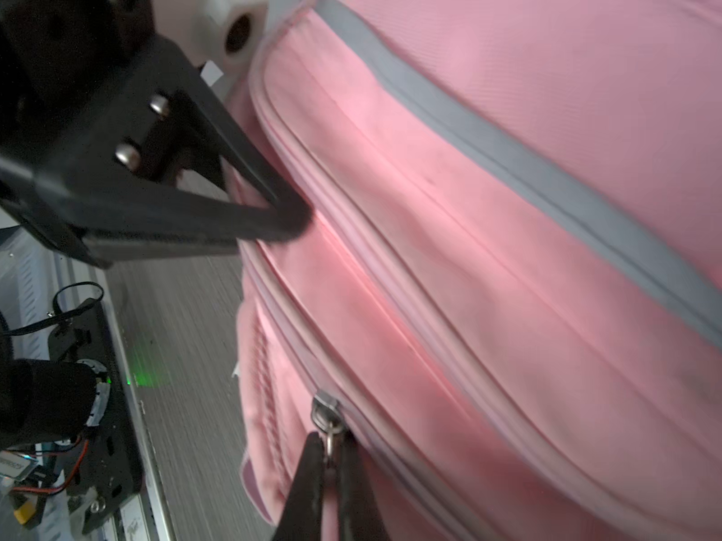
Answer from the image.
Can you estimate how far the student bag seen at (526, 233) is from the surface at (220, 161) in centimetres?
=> Looks like 10.8cm.
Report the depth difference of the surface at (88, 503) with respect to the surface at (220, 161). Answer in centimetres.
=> 11.2cm farther.
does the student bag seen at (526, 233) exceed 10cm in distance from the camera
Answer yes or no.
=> No
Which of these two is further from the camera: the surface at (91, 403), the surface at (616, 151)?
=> That would be the surface at (91, 403).
